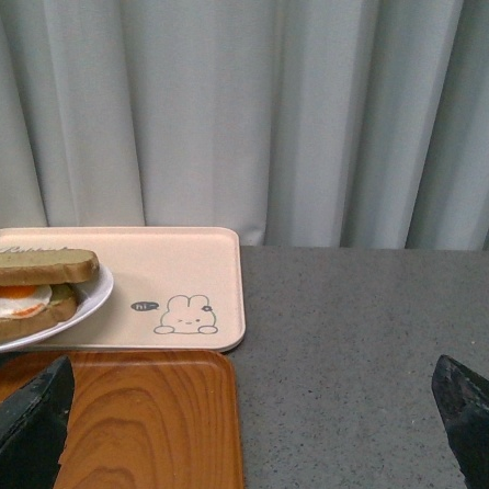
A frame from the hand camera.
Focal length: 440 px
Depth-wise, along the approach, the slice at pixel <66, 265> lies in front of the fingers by 30.2 cm.
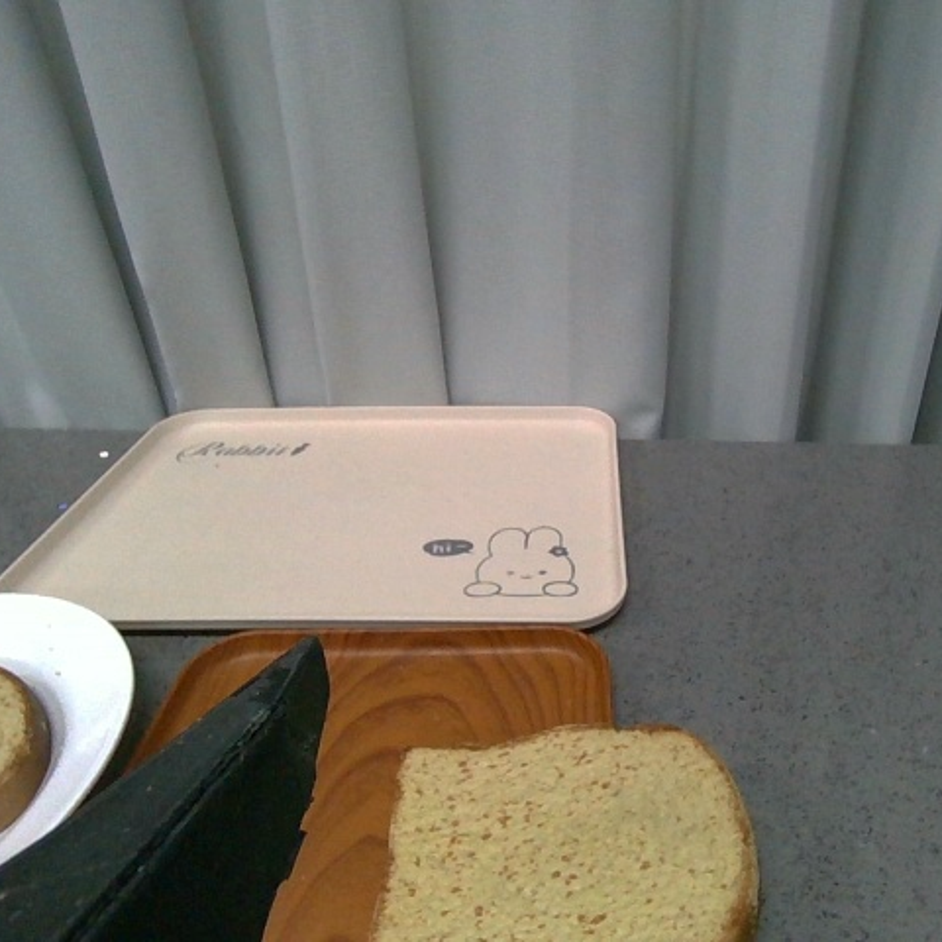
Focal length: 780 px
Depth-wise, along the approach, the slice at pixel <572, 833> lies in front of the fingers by 11.7 cm.
